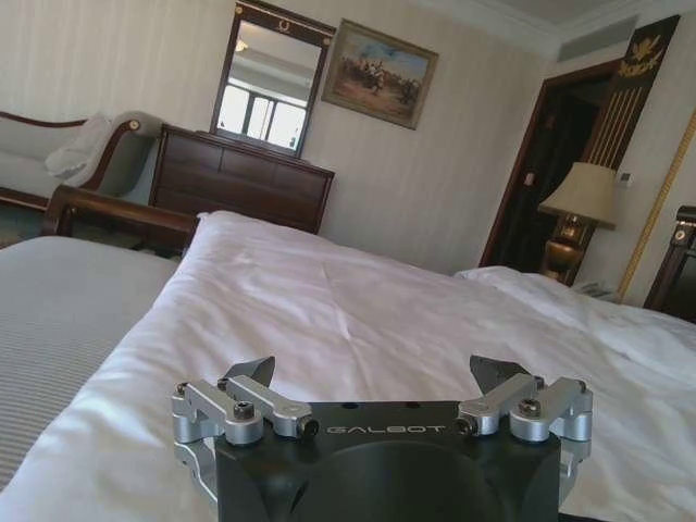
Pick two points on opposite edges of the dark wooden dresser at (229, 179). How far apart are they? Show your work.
Physical span ≈ 113.0 cm
Opposite edges: (157, 165), (326, 199)
Apparent span = √((326 − 157)² + (199 − 165)²) = 172 px
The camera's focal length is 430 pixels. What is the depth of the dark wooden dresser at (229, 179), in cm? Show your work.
Distance = focal length × physical span ÷ apparent span = 430 × 113.0 ÷ 172 = 282.5 cm
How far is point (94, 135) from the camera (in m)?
2.71
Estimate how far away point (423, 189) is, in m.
3.63
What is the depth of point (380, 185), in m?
3.55
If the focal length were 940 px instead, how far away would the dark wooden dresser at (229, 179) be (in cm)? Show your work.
Distance = focal length × physical span ÷ apparent span = 940 × 113.0 ÷ 172 = 617.6 cm
